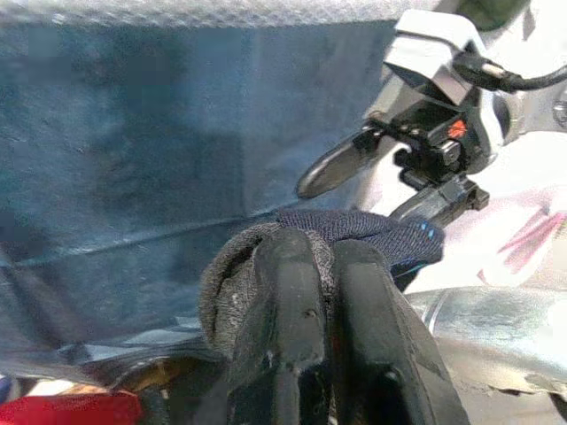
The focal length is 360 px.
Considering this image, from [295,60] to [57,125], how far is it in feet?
0.619

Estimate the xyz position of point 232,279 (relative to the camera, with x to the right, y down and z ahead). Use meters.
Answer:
(-0.016, 0.020, 0.112)

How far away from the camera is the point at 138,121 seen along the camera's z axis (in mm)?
269

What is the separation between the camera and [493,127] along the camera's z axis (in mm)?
206

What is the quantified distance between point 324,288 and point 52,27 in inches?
8.57

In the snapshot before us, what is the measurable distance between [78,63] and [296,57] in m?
0.164

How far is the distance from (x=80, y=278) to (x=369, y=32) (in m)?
0.361

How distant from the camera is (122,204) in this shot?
313 mm

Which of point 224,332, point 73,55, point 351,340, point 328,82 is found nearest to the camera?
point 351,340

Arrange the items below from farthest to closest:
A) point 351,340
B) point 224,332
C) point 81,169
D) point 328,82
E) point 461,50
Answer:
point 328,82
point 81,169
point 461,50
point 224,332
point 351,340

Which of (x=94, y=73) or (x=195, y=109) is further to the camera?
(x=195, y=109)

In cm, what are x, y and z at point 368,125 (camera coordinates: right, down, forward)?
(6.4, -6.7, 26.9)

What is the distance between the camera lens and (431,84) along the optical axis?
7.16 inches

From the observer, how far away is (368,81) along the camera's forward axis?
390 millimetres

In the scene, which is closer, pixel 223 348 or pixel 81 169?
pixel 223 348

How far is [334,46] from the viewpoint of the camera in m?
0.317

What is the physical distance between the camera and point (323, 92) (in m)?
0.358

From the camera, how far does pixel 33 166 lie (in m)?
0.253

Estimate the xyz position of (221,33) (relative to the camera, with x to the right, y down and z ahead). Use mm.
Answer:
(-43, -126, 249)

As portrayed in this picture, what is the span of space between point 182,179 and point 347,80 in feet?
0.634

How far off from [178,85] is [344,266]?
0.233 metres

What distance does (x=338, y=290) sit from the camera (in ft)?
0.243
